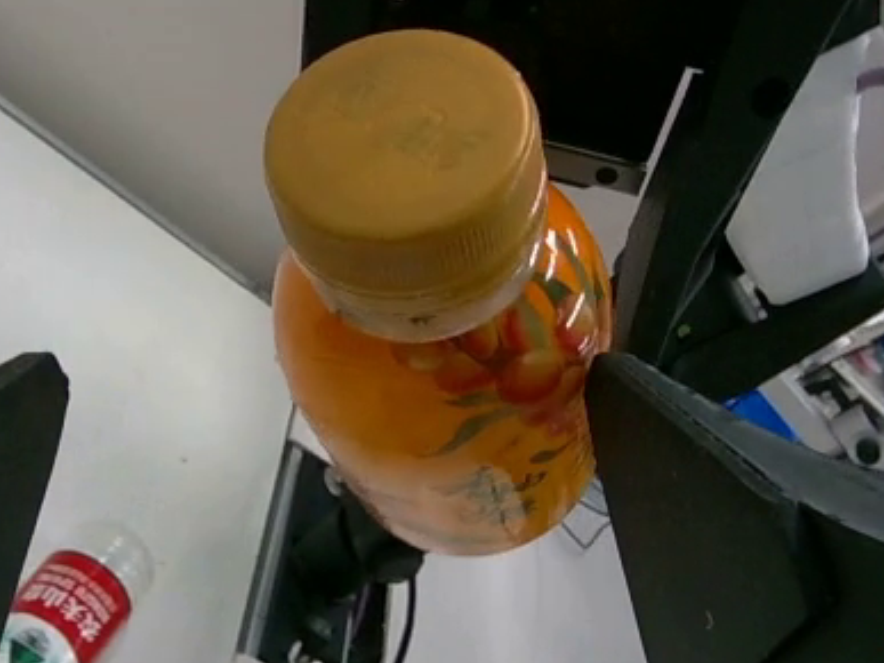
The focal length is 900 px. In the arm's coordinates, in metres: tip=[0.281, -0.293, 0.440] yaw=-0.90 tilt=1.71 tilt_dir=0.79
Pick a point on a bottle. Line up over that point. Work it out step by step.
Bottle: pixel (439, 280)
Where the gripper would land: (336, 373)
Error right in the picture ≈ -0.008 m (measured in the arm's xy plane; from this camera angle, the point appears right of the landing spot)
Error up in the picture ≈ -0.012 m (measured in the arm's xy plane; from this camera angle, the point appears above the landing spot)
Picture right, in the arm's axes = (cos(yaw), sin(yaw)) = (cos(-0.90), sin(-0.90)) = (0.622, -0.783)
Picture up, in the arm's axes = (-sin(yaw), cos(yaw)) = (0.783, 0.622)
Move = error right × picture right + error up × picture up = -0.008 × (0.622, -0.783) + (-0.012) × (0.783, 0.622) = (-0.014, -0.001) m
Goal = tip + move = (0.281, -0.293) + (-0.014, -0.001) = (0.267, -0.294) m
Length of the move = √((-0.014)² + (-0.001)²) = 0.014 m
Lined up to begin with (within 0.02 m)? 0.014 < 0.02, so yes
